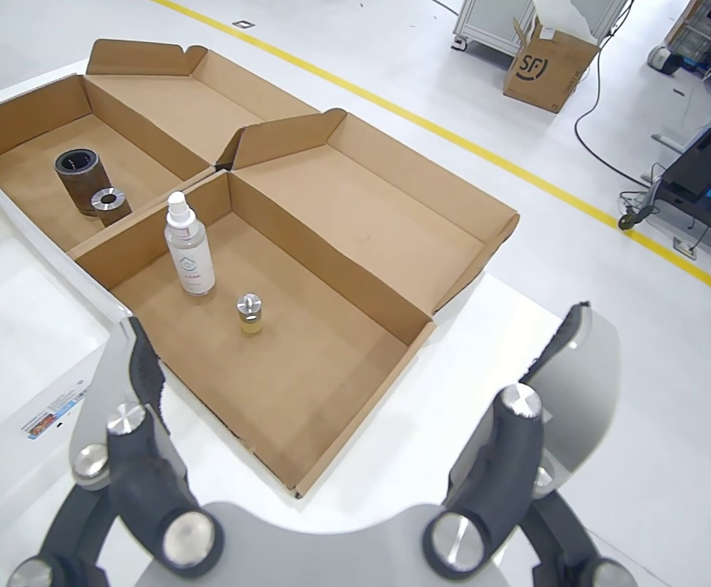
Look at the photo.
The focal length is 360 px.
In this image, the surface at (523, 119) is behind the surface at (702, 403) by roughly 0.93 meters.
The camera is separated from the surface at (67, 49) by 1.88 meters.
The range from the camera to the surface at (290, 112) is 0.61 meters.
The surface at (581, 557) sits 0.07 meters from the camera.
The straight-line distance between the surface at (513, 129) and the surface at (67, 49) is 2.63 meters.
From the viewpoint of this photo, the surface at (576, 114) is 2.38 meters away.
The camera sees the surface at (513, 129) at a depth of 2.10 meters.
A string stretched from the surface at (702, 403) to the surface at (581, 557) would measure 1.76 meters.
